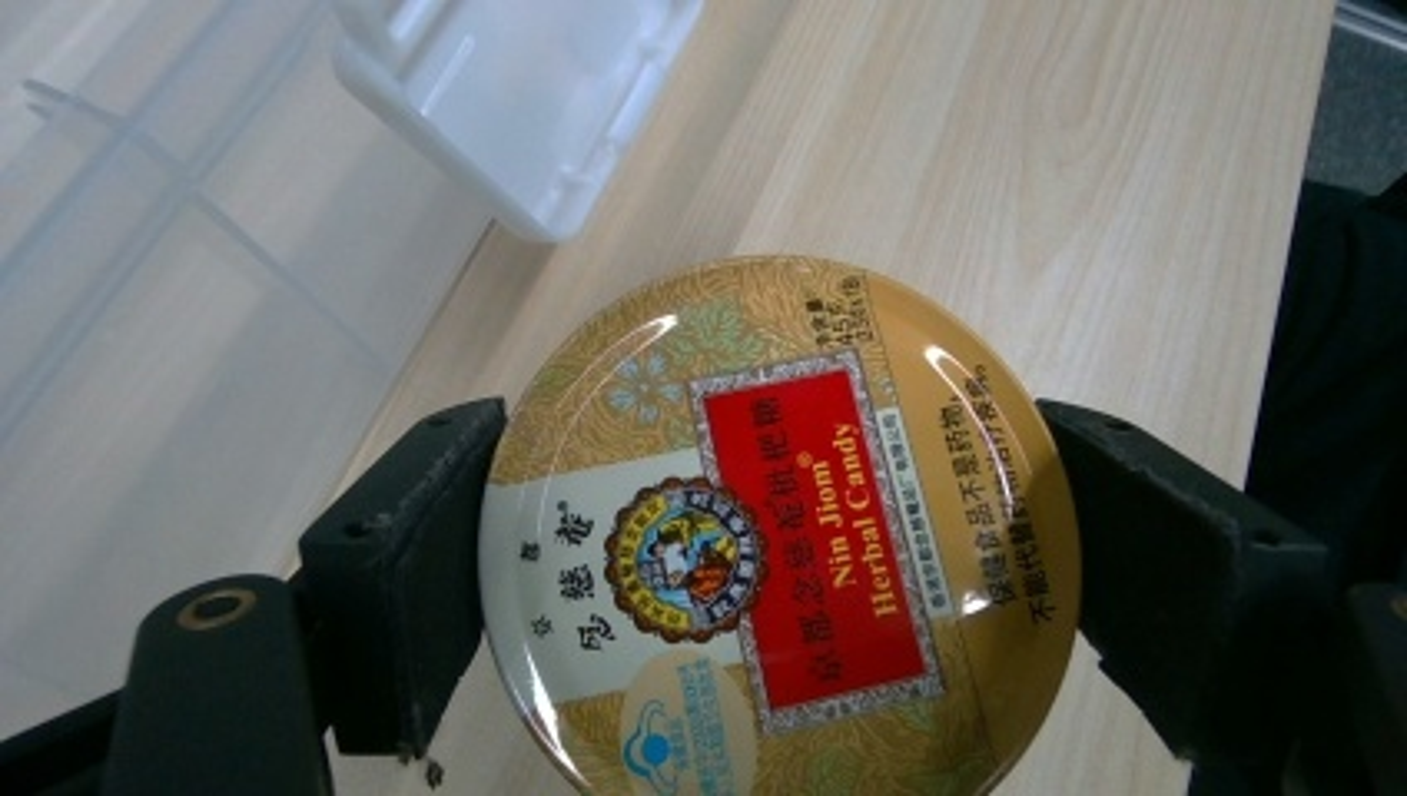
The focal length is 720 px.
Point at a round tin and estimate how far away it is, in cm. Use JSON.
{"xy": [778, 555], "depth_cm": 7.8}
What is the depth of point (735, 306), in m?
0.083
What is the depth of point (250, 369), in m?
0.179
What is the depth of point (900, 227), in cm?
20.3
